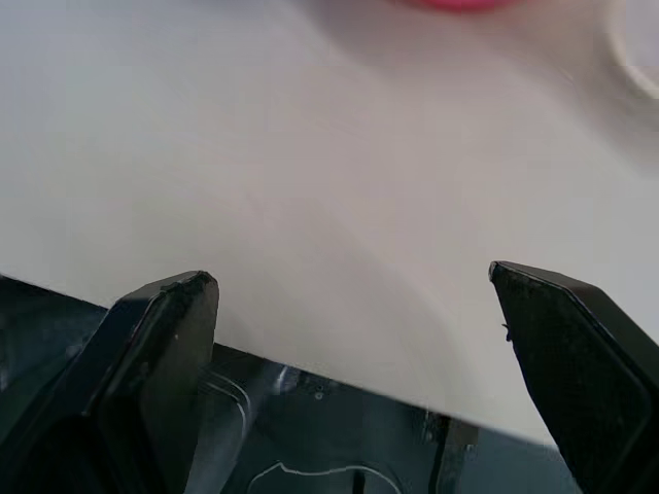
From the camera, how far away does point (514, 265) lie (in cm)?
10.1

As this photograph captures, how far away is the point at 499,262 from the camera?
0.106 meters

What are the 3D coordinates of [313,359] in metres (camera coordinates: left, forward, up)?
(0.006, 0.156, -0.044)

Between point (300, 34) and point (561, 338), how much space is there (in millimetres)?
152

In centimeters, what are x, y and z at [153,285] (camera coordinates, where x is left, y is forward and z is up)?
(3.7, 8.6, -0.9)

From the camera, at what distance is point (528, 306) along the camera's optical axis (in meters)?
0.084

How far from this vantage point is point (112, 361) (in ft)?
0.195

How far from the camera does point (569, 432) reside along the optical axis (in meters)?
0.071

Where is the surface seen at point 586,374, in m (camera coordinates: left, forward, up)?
(-0.042, 0.065, -0.021)

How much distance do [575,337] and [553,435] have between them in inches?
0.95

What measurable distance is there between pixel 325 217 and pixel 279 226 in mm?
19

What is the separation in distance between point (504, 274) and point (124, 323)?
0.270ft

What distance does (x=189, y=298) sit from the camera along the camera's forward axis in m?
0.080

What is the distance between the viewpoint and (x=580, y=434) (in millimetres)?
68

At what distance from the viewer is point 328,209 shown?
0.539 ft

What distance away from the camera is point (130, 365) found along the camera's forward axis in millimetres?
60
